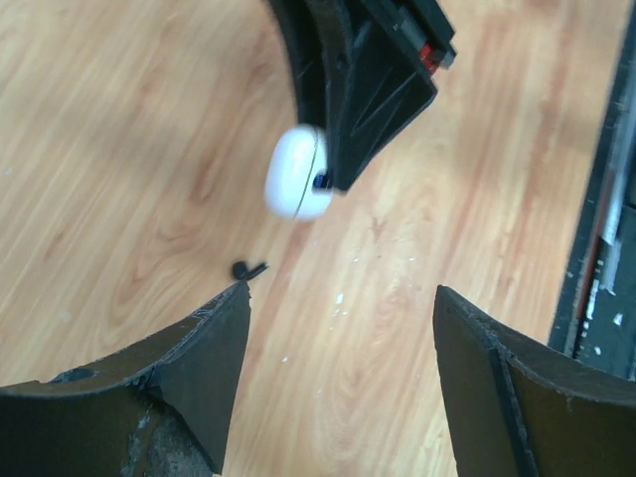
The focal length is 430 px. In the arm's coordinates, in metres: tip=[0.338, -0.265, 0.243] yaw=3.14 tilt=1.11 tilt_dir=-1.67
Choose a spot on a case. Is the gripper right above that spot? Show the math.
Case: at (297, 171)
Where the gripper would land: (289, 318)
Offset right in the picture ≈ -0.011 m
Offset up in the picture ≈ 0.073 m
Picture right, in the arm's axes = (cos(yaw), sin(yaw)) = (cos(3.14), sin(3.14)) = (-1.000, 0.002)
Picture up, in the arm's axes = (-sin(yaw), cos(yaw)) = (-0.002, -1.000)
Move = offset right * picture right + offset up * picture up = -0.011 * (-1.000, 0.002) + 0.073 * (-0.002, -1.000) = (0.011, -0.073) m
New position = tip + move = (0.338, -0.265) + (0.011, -0.073) = (0.349, -0.338) m
Length of the move = sqrt(0.011^2 + (-0.073)^2) = 0.074 m
Lined up (within 0.02 m)? 0.074 >= 0.02, so no
